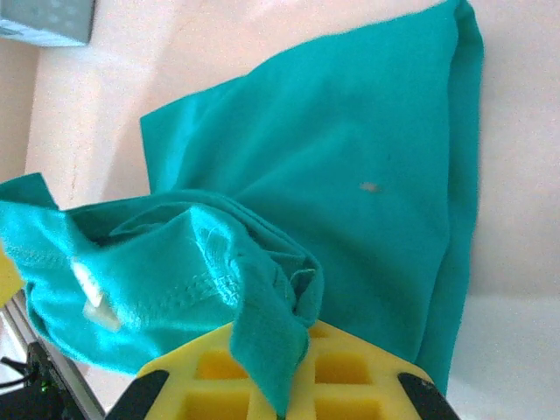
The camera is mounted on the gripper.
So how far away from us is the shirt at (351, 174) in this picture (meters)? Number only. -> 0.155
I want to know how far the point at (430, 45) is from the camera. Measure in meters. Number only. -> 0.139
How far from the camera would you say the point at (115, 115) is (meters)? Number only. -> 0.345
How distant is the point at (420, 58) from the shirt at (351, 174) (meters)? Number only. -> 0.055
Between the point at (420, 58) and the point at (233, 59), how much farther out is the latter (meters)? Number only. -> 0.093
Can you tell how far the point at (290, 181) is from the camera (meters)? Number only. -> 0.168
